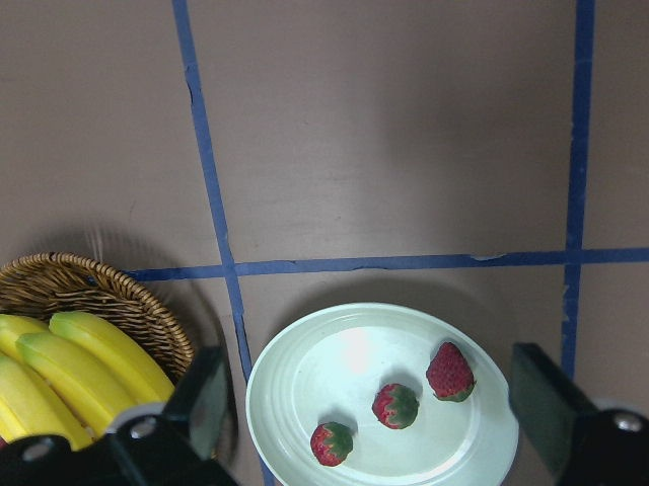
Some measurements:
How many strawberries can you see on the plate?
There are three strawberries on the plate.
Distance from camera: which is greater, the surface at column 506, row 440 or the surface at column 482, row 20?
surface at column 506, row 440
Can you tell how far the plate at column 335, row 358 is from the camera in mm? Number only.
355
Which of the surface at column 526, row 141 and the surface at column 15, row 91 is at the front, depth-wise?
surface at column 526, row 141
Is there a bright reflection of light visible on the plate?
Yes, a soft bright glare shows on the upper part of the plate.
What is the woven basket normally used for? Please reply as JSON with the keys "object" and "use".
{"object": "woven basket", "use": "holding or carrying things such as fruit"}
